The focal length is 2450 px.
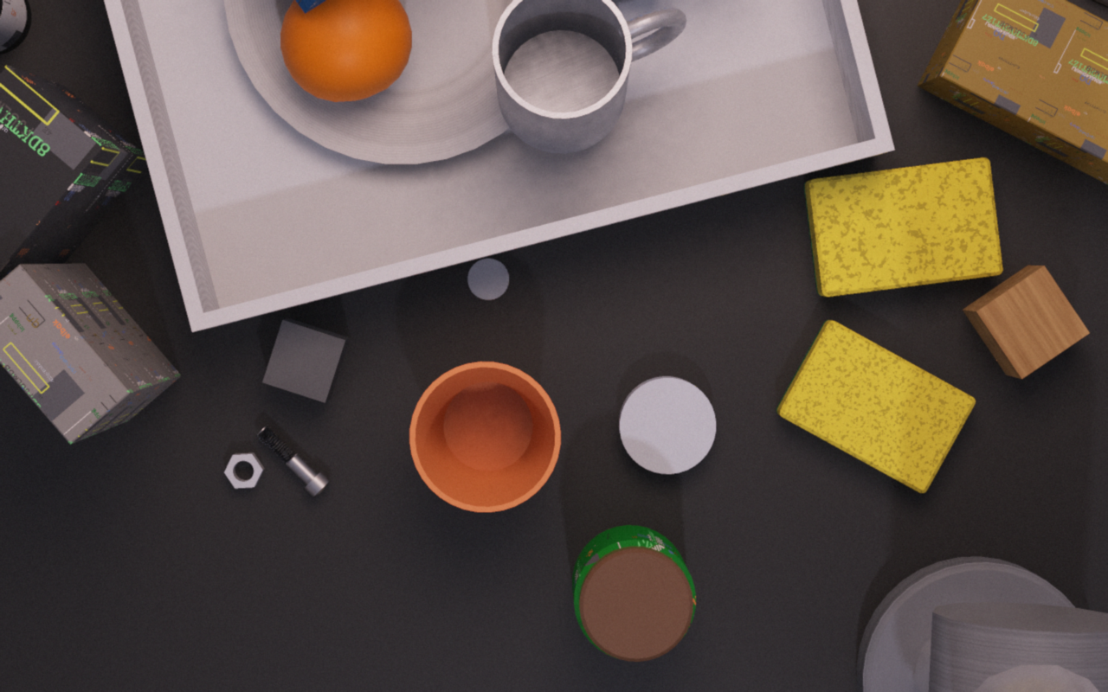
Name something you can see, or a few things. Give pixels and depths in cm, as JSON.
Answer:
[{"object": "box", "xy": [77, 349], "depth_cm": 124.3}, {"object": "cap", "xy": [666, 425], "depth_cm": 140.9}]

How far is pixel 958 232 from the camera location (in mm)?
1393

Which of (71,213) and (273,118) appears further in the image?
(273,118)

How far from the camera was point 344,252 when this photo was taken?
142.1 centimetres

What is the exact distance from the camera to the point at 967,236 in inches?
54.85

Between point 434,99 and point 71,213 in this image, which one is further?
point 434,99

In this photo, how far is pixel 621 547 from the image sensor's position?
1.348 metres

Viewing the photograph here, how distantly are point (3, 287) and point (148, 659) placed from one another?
0.946ft

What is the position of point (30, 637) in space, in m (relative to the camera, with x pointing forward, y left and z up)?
(1.431, 0.306, -0.171)

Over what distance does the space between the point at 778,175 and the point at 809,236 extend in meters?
0.084

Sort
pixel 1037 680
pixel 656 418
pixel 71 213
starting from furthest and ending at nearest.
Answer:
1. pixel 656 418
2. pixel 71 213
3. pixel 1037 680

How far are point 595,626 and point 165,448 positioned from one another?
28.2 centimetres

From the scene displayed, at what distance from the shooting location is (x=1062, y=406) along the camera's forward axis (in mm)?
1430

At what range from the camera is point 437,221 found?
142.0cm

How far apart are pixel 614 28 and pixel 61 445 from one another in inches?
16.03

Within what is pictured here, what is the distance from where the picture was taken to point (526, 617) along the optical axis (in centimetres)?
143.2

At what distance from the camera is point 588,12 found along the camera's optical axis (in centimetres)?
133.6

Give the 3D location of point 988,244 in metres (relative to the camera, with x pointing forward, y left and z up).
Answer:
(1.393, -0.248, 0.058)
